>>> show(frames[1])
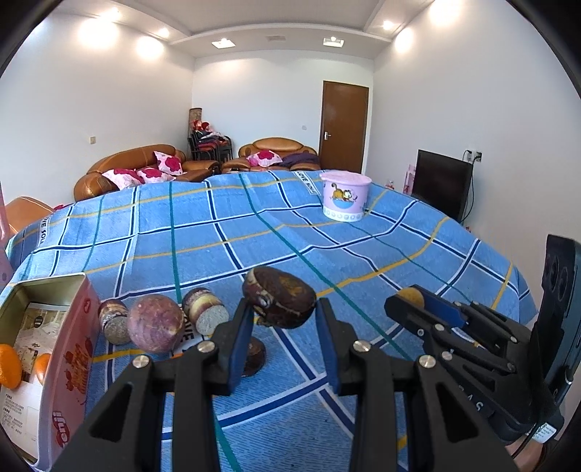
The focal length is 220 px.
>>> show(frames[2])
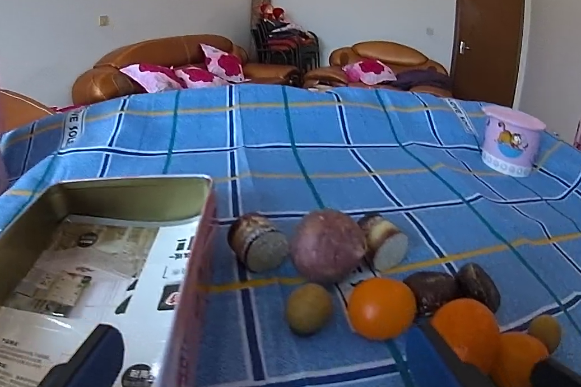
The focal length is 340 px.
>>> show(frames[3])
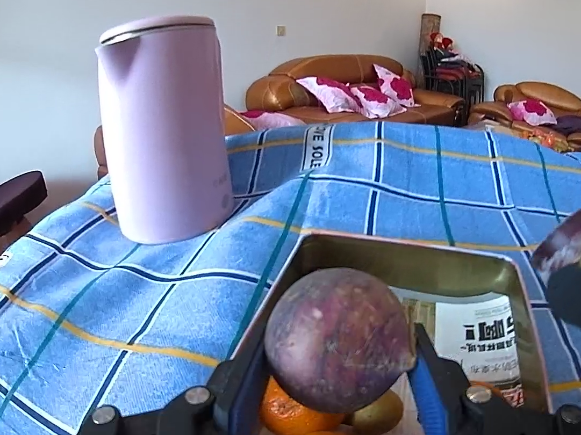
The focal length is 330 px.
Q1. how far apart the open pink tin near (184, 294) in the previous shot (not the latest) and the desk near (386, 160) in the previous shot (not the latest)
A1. 0.332 meters.

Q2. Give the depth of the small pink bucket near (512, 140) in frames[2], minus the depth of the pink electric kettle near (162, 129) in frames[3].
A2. 0.123 meters.

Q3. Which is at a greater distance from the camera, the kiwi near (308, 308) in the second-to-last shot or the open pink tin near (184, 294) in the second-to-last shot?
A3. The kiwi.

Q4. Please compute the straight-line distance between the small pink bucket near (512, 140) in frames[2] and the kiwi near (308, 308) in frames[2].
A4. 0.405 meters.

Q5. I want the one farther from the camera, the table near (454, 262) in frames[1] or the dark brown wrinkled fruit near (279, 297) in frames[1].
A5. The table.

